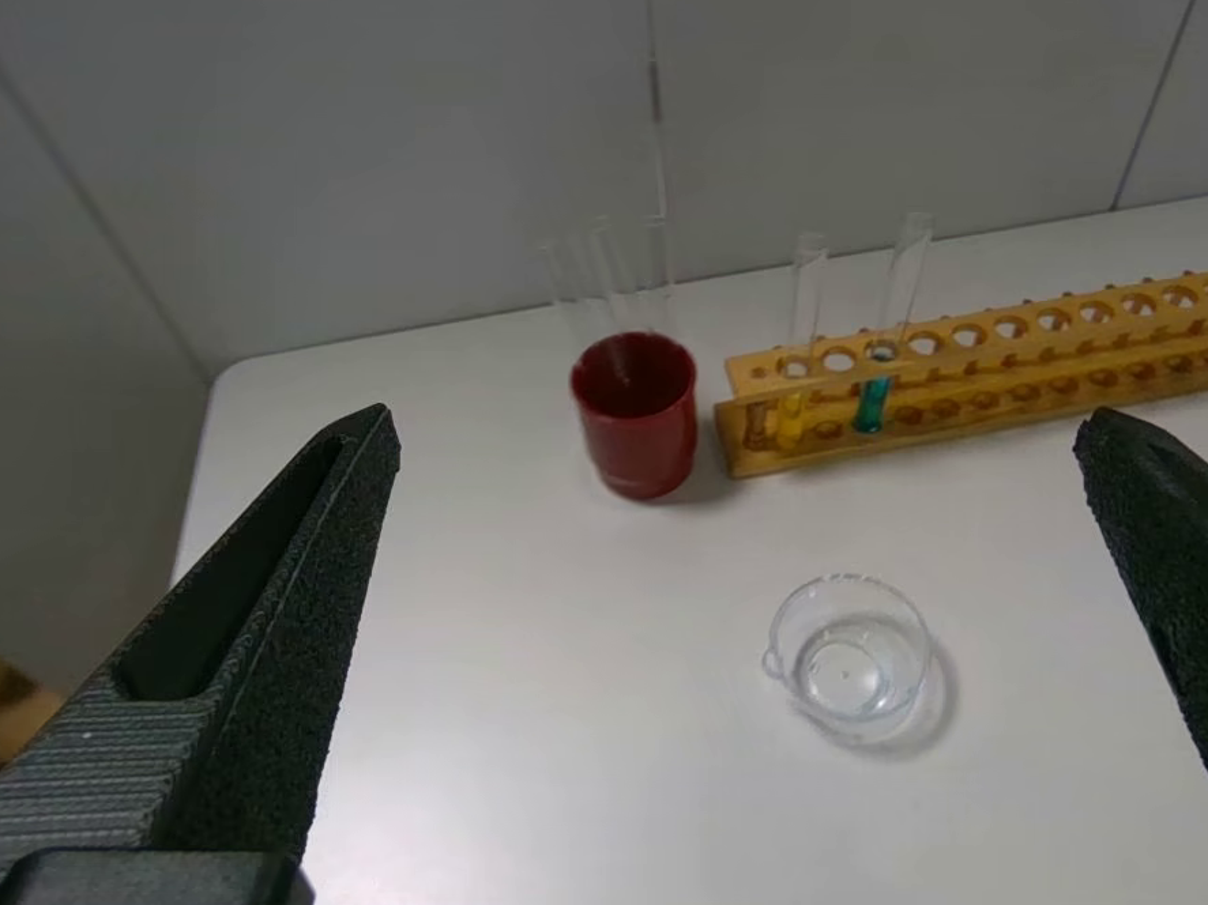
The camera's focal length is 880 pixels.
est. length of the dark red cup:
112 mm
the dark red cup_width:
72 mm
